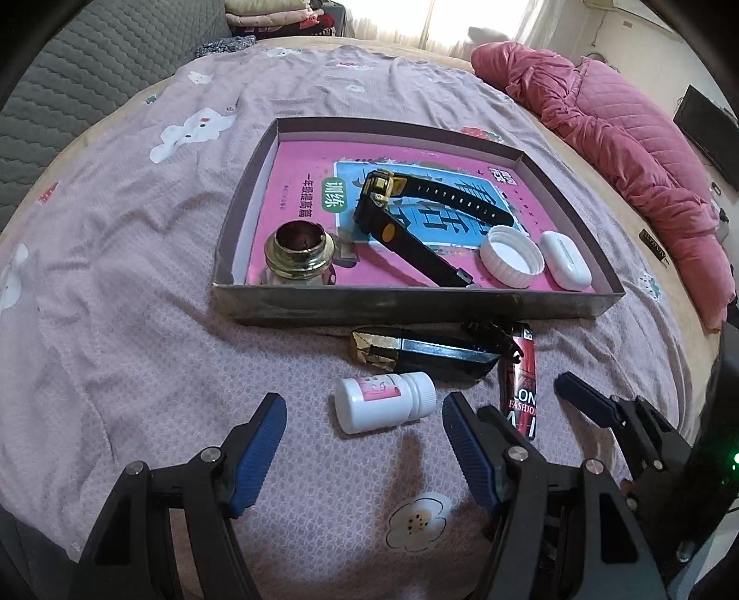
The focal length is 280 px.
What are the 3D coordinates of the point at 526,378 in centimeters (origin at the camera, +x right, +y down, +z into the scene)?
(10.0, 3.5, 15.5)

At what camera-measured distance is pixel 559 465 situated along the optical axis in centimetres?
6.7

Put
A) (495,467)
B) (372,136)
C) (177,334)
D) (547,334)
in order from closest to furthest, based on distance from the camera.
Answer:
(495,467) < (177,334) < (547,334) < (372,136)

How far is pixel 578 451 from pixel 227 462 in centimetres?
20.0

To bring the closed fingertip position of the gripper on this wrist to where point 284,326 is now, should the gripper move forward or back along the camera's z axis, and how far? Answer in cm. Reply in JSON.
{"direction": "forward", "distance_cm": 2.1}

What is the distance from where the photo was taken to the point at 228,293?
124 millimetres

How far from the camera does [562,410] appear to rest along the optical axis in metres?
0.156

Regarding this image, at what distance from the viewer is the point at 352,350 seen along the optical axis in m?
0.156

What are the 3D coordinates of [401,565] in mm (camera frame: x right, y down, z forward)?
(17, 120, 101)

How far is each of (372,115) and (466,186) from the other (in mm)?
196

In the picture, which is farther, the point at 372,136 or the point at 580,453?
the point at 372,136

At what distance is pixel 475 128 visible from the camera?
36.6 centimetres

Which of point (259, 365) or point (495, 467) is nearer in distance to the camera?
point (495, 467)

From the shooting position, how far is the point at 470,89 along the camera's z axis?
47.9 centimetres

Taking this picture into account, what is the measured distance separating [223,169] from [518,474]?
0.289 metres

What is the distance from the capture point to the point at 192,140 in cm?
24.1

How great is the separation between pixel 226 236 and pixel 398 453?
148mm

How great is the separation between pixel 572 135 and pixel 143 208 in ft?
3.042

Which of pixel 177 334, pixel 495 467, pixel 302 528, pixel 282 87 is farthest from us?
pixel 282 87

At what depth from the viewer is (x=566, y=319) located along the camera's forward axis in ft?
0.615

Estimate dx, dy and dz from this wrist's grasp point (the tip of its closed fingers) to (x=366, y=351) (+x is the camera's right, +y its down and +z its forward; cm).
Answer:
(0.0, -2.0, 1.9)

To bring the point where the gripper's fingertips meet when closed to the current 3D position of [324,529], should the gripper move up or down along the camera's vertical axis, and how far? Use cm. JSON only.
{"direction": "down", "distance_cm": 6.1}

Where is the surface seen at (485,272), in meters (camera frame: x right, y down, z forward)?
(0.085, -0.036, 0.188)

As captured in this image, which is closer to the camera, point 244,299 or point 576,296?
point 244,299

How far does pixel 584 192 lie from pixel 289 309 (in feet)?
1.590

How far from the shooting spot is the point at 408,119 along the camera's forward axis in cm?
32.5

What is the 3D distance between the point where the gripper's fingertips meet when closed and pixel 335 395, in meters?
0.016
